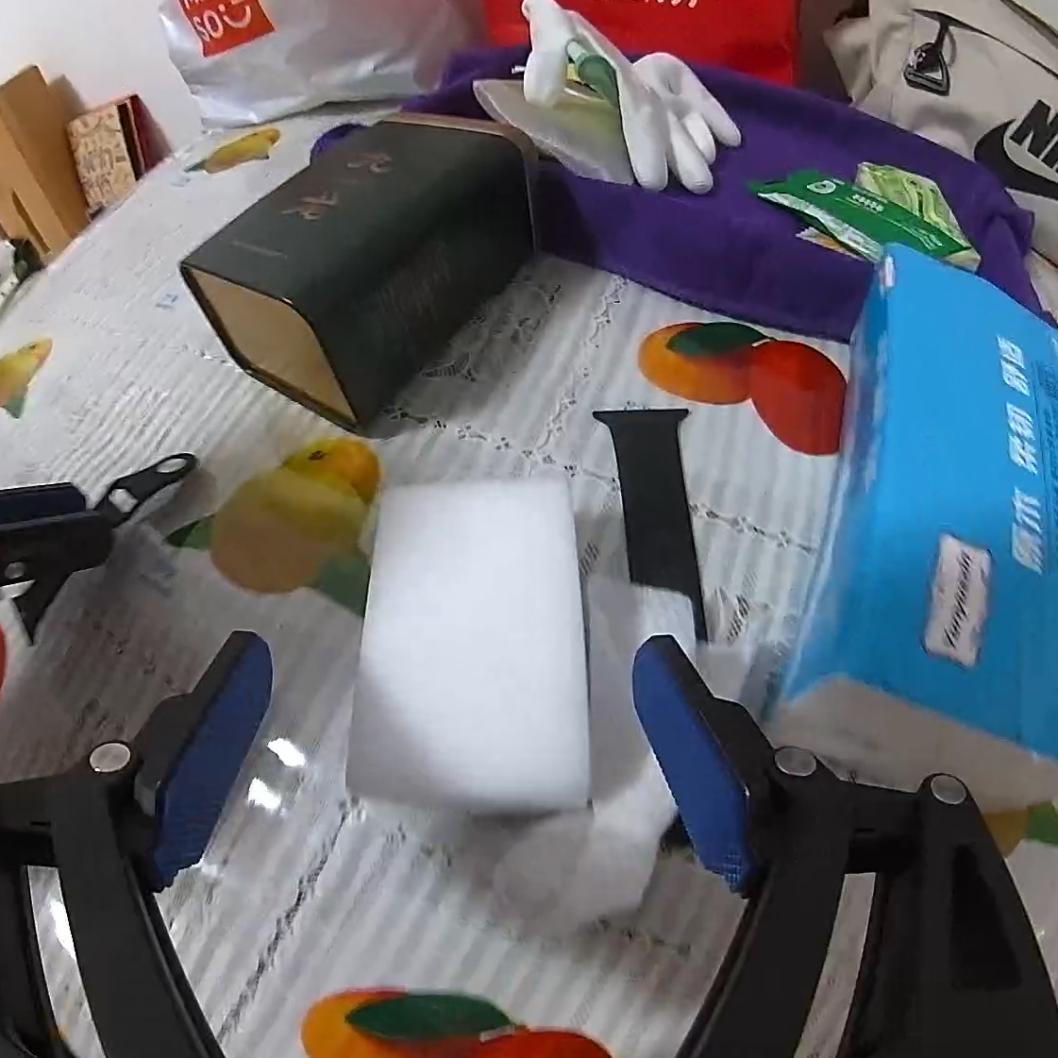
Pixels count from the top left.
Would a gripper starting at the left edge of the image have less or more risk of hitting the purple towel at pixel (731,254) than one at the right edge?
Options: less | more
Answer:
less
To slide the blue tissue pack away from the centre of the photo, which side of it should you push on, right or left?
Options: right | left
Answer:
left
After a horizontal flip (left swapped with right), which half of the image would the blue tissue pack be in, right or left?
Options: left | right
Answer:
left
